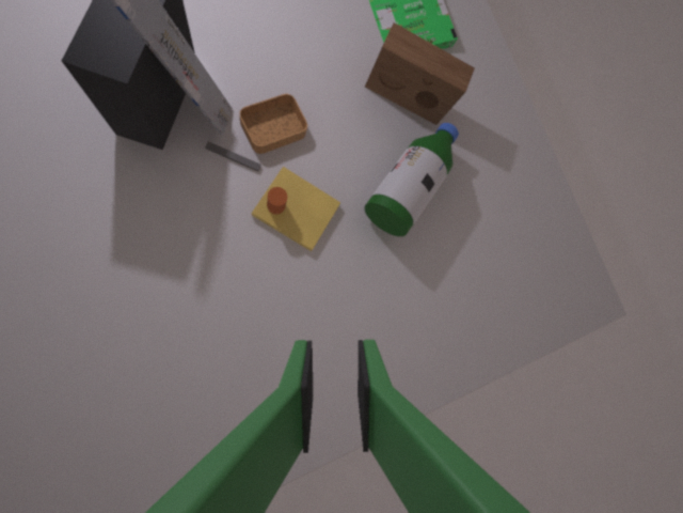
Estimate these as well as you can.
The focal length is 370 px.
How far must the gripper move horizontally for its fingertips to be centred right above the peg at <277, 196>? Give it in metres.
0.168m

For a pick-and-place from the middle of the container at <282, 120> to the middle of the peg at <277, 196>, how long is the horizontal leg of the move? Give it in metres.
0.115m

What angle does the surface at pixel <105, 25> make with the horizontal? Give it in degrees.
0°

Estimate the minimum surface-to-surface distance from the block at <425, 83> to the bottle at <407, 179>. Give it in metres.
0.022m

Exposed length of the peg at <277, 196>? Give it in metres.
0.035m

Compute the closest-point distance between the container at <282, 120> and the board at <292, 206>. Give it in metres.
0.030m

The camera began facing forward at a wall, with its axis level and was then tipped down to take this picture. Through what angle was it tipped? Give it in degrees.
74°

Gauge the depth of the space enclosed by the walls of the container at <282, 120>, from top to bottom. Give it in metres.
0.020m

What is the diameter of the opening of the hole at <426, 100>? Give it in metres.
0.034m

